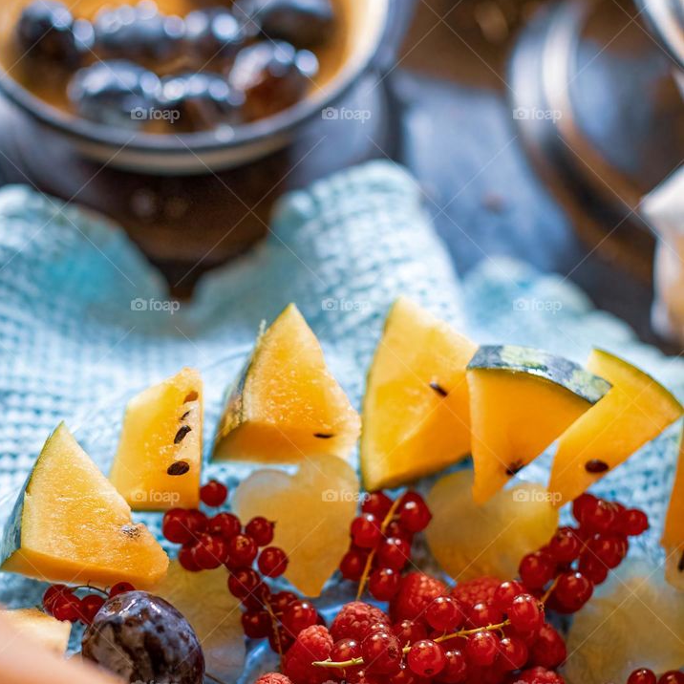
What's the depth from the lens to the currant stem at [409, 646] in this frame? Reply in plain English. About 0.44 m from the camera.
